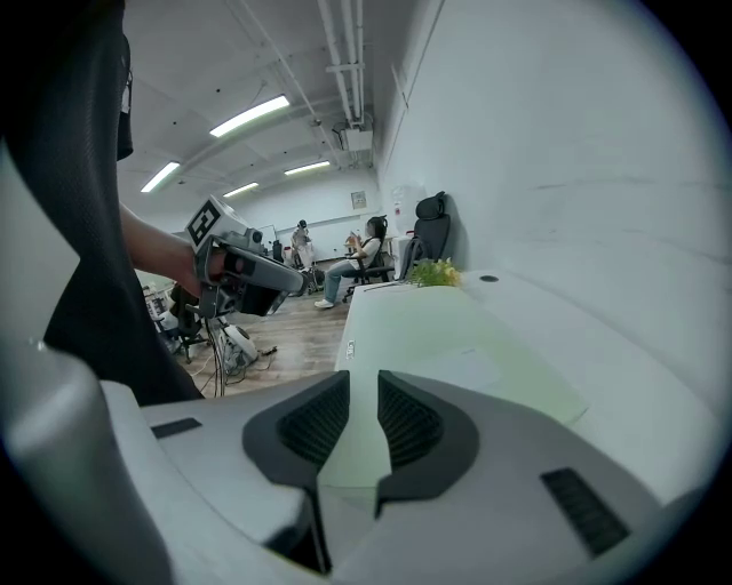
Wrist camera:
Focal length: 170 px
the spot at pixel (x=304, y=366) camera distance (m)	1.33
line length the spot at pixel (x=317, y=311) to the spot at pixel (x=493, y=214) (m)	2.25
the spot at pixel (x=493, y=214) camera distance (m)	0.60
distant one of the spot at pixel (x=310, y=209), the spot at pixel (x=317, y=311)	spot at pixel (x=310, y=209)
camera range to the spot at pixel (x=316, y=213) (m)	5.11
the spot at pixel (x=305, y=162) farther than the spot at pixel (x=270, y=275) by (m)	3.88
